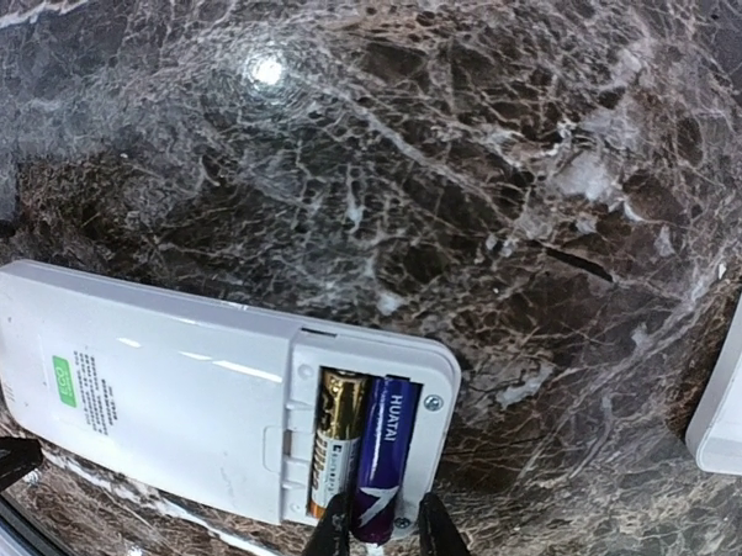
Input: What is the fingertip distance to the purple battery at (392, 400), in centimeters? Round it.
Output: Roughly 3 centimeters
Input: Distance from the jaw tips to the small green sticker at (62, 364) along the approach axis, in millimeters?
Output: Roughly 11 millimeters
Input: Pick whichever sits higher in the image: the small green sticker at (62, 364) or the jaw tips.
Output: The small green sticker at (62, 364)
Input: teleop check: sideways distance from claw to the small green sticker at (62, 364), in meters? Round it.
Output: 0.09 meters to the left
